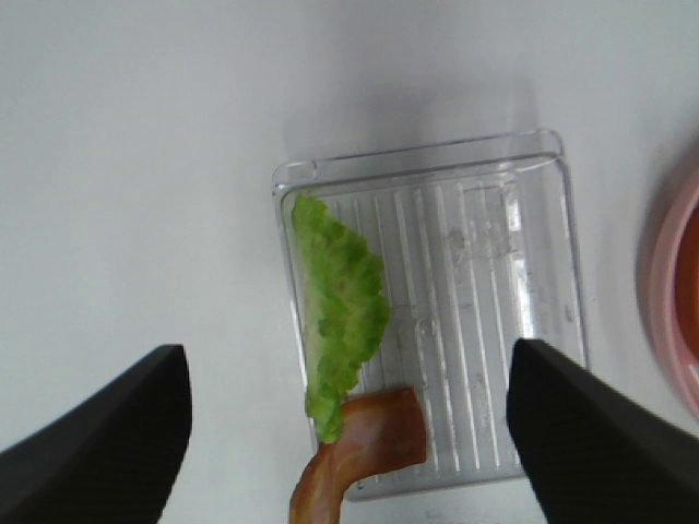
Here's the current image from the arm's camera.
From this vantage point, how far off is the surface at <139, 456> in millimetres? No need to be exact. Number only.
94

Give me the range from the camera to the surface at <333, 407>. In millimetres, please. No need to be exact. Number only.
216

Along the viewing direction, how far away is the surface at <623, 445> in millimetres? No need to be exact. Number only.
77

